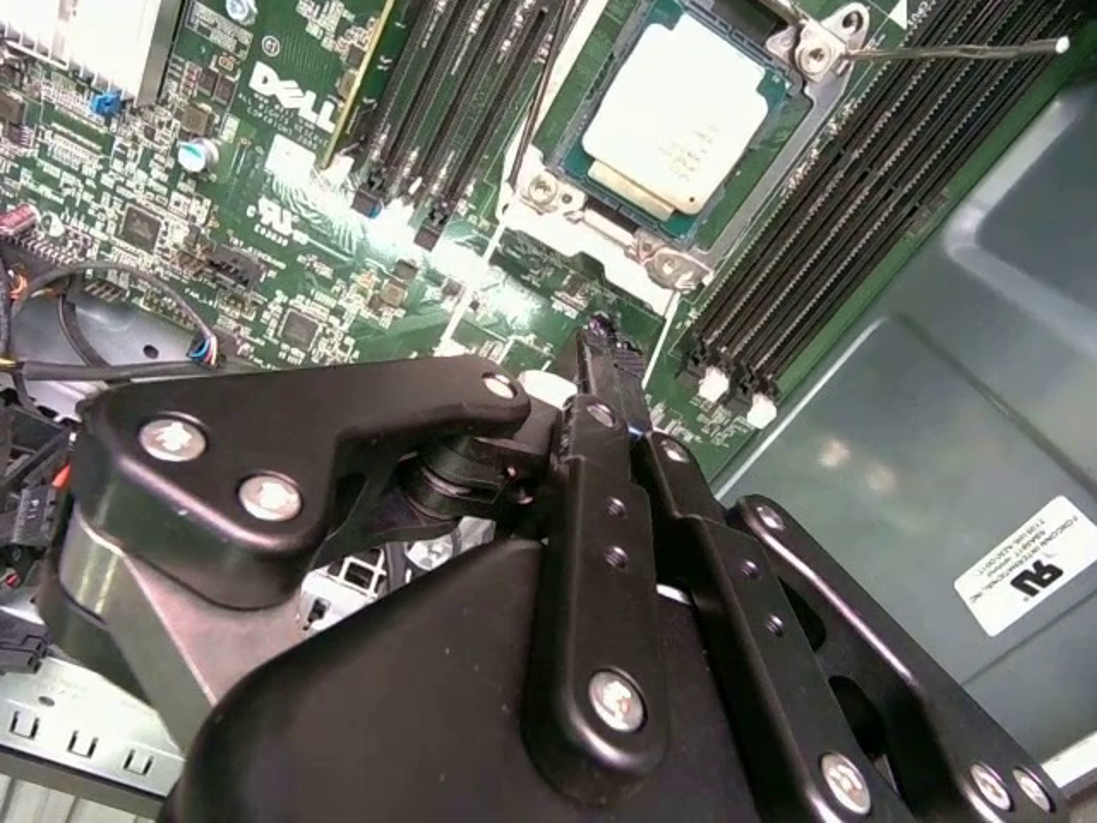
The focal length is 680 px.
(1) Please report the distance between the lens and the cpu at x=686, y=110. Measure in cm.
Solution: Around 19.1 centimetres.
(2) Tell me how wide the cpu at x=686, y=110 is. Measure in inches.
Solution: Approximately 1.6 inches.
